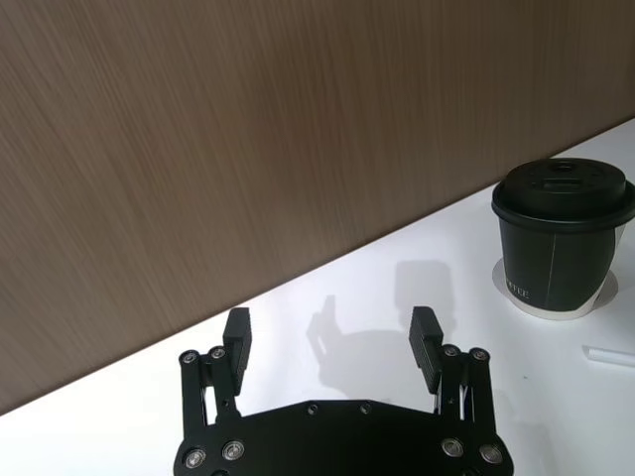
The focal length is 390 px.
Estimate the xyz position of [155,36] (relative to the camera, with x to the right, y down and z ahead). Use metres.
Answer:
(-0.120, -0.152, 0.288)

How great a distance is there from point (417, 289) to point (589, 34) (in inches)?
17.09

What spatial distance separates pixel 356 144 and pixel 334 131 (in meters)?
0.030

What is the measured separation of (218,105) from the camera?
32.8 centimetres

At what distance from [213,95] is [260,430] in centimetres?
28.3

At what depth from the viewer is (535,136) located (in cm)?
52.6

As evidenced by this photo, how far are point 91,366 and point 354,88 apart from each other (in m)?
0.366

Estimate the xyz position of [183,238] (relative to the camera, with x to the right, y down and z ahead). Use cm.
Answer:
(-12.3, -0.2, 35.9)

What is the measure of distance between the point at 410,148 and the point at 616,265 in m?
0.223

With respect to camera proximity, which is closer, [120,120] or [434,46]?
[120,120]

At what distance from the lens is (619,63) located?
54.8 cm

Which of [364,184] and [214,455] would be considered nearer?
[214,455]

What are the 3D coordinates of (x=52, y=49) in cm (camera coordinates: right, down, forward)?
(-18.0, -13.0, 26.3)

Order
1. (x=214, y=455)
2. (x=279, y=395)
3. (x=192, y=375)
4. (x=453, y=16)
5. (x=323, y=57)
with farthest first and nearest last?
(x=453, y=16), (x=323, y=57), (x=279, y=395), (x=192, y=375), (x=214, y=455)

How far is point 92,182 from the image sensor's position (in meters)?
0.306

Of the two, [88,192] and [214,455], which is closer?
[214,455]

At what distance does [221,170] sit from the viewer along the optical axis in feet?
1.150

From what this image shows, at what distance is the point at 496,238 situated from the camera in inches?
15.50

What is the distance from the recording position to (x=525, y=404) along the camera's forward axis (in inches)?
9.29

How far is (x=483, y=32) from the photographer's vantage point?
423 millimetres

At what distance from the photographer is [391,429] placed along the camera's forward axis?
110 millimetres

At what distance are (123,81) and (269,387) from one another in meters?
0.251

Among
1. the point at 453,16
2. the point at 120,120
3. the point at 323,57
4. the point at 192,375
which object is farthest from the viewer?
the point at 453,16
